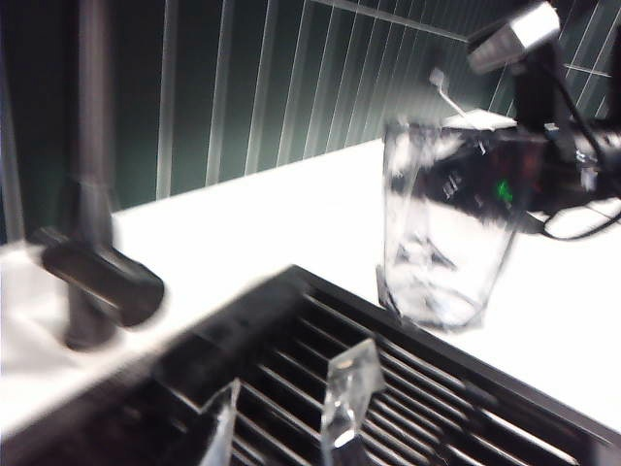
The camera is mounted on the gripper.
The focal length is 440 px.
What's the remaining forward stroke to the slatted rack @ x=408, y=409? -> about 25.4cm
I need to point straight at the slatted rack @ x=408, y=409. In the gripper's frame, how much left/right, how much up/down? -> right 10.0cm / down 30.6cm
